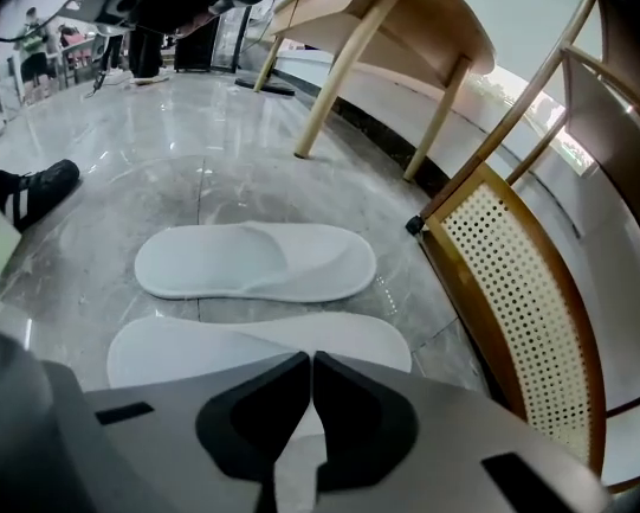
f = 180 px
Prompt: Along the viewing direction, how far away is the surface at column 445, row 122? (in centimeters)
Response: Roughly 46.5 centimeters

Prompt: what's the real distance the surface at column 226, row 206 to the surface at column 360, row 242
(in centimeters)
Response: Roughly 19.4 centimeters

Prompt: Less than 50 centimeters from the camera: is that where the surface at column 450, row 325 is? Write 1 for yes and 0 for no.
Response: 1

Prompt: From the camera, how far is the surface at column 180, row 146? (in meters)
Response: Roughly 0.274 meters

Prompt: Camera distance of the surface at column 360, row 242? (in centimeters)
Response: Roughly 25.6 centimeters

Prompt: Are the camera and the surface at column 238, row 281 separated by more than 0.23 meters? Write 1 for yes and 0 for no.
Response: 0

